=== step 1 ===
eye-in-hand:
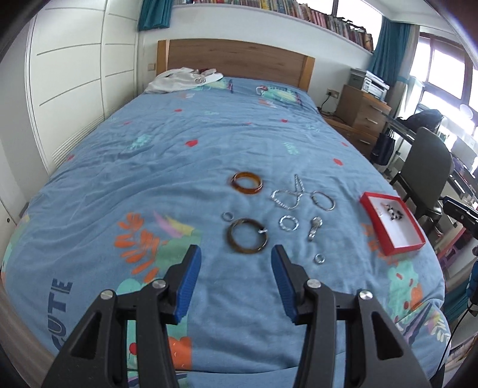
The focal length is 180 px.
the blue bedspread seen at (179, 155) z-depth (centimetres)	48
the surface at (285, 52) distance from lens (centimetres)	132
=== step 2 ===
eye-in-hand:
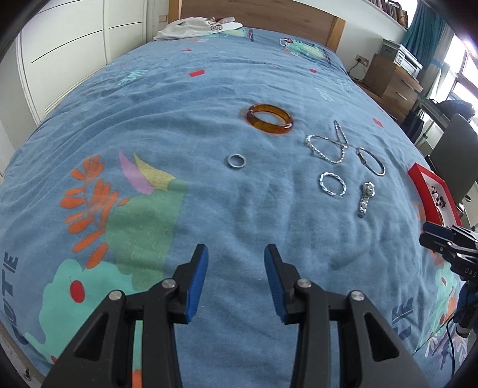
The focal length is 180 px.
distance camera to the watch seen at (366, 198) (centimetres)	21
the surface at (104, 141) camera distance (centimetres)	21
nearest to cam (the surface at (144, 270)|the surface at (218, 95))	surface at (144, 270)
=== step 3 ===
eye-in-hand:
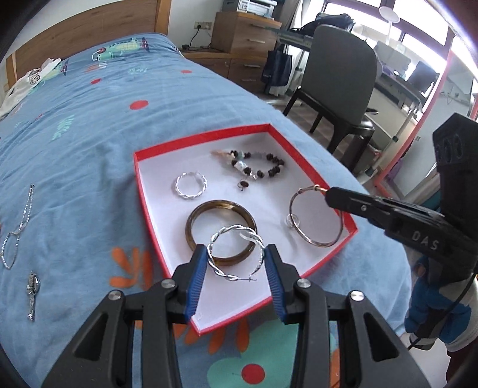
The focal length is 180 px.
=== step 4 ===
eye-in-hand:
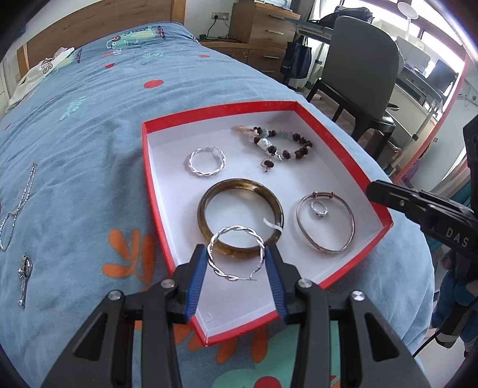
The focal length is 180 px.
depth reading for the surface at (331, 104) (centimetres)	150
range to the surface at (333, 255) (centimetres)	16
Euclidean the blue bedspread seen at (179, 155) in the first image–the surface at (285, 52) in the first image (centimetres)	170
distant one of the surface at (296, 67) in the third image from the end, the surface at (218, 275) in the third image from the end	surface at (296, 67) in the third image from the end
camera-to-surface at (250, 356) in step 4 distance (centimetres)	10
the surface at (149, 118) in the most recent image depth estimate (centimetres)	22
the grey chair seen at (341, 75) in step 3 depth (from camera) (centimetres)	61
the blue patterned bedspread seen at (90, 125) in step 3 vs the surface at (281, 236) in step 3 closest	surface at (281, 236) in step 3
